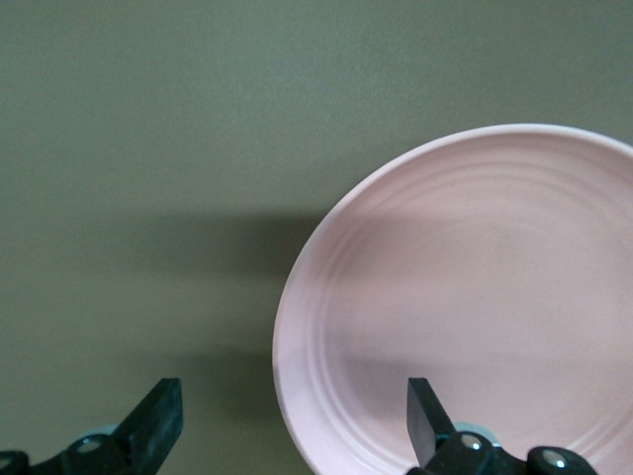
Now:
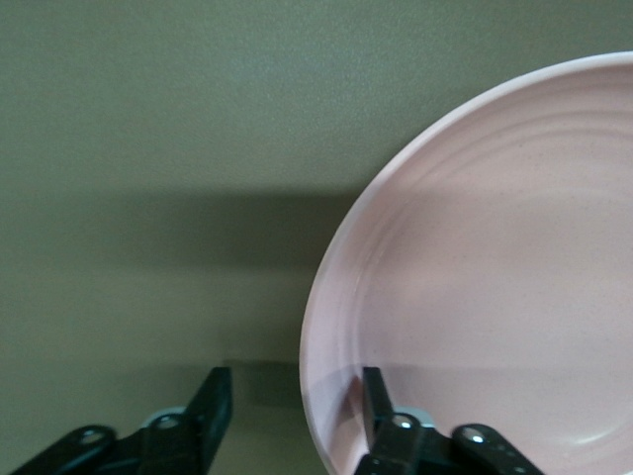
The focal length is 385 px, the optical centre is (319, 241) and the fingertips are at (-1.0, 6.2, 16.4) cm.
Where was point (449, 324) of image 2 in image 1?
[398, 326]
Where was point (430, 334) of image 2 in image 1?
[383, 334]
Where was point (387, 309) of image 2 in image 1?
[347, 312]
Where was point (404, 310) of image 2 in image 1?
[361, 313]
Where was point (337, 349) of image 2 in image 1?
[305, 346]
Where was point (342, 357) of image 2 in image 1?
[310, 353]
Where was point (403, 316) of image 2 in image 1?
[360, 318]
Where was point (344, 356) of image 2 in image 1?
[312, 352]
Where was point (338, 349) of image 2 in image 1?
[306, 346]
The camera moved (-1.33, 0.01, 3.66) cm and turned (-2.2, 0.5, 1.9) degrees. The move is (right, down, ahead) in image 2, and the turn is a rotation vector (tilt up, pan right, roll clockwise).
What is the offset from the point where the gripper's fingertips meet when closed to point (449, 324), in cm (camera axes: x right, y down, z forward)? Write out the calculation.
Match in image 1: (398, 326)
Lens distortion: small
Without the rotation = (398, 326) rotated by (2.2, -0.5, -1.9) degrees = (396, 308)
Parallax in x = 396 - 449 = -53 px
Pixels from centre = 396 - 319 = 77 px
Depth = (focal length × move right - pixels from centre × move ahead) / parallax = (385 × (-1.33) - 77 × 3.66) / (-53) = (-512.05 - 281.82) / (-53) = -793.87 / (-53) = 15.0 cm
Right of the camera = (x - centre x) × depth / focal length = (449 - 319) × 15.0 / 385 = 5.1 cm
Down from the camera = (y - centre y) × depth / focal length = (324 - 241) × 15.0 / 385 = 3.2 cm
Offset = (right, down, depth) - fingertips = (5.1, 3.2, 15.0) - (-1.0, 6.2, 16.4) = (6.1, -3.0, -1.4) cm
Would closing now pinch that exact spot? no
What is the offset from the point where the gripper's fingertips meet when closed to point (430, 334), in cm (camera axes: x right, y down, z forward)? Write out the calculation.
Match in image 1: (383, 334)
Lens distortion: small
Without the rotation = (383, 334) rotated by (2.2, -0.5, -1.9) degrees = (382, 316)
Parallax in x = 382 - 430 = -48 px
Pixels from centre = 382 - 319 = 63 px
Depth = (focal length × move right - pixels from centre × move ahead) / parallax = (385 × (-1.33) - 63 × 3.66) / (-48) = (-512.05 - 230.58) / (-48) = -742.63 / (-48) = 15.5 cm
Right of the camera = (x - centre x) × depth / focal length = (430 - 319) × 15.5 / 385 = 4.5 cm
Down from the camera = (y - centre y) × depth / focal length = (334 - 241) × 15.5 / 385 = 3.7 cm
Offset = (right, down, depth) - fingertips = (4.5, 3.7, 15.5) - (-1.0, 6.2, 16.4) = (5.5, -2.5, -0.9) cm
Would closing now pinch that exact spot? no
